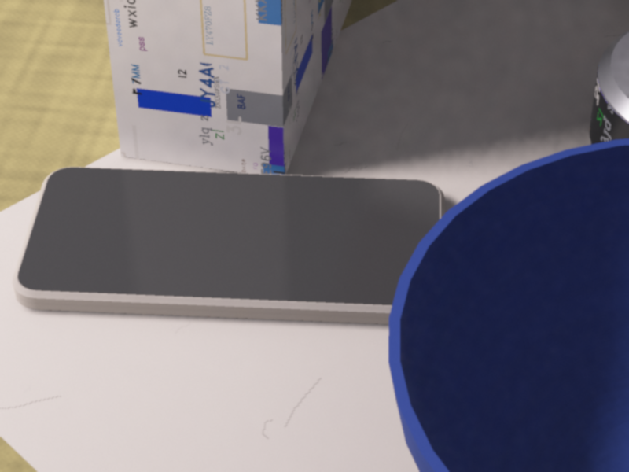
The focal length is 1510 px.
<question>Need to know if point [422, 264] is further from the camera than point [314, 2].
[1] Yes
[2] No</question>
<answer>[2] No</answer>
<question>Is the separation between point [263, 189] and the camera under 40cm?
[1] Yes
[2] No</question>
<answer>[2] No</answer>
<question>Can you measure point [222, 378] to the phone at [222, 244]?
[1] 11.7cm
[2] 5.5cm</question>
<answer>[2] 5.5cm</answer>
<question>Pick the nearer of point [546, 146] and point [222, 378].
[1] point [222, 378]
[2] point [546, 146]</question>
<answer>[1] point [222, 378]</answer>
